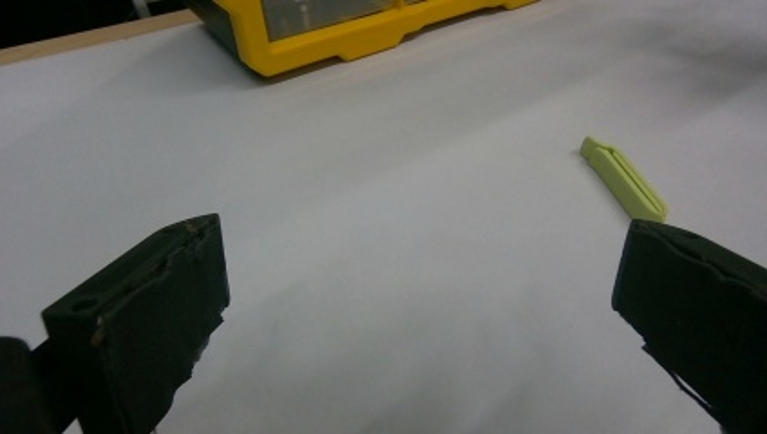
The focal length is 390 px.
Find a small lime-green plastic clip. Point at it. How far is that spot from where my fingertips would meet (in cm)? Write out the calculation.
Where the fingertips would meet: at (419, 239), depth ≈ 11.2 cm
Small lime-green plastic clip: at (643, 203), depth ≈ 18.9 cm
Ahead = object depth - fingertip depth = 18.9 - 11.2 = 7.7 cm
Right of the fingertips ≈ 11.7 cm
Down from the fingertips ≈ -1.3 cm
Straight-line distance = √(ahead² + right² + down²) = √(7.7² + 11.7² + (-1.3)²) = 14.1 cm
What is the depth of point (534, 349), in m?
0.150
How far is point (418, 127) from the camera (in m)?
0.247
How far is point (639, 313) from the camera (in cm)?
8.2
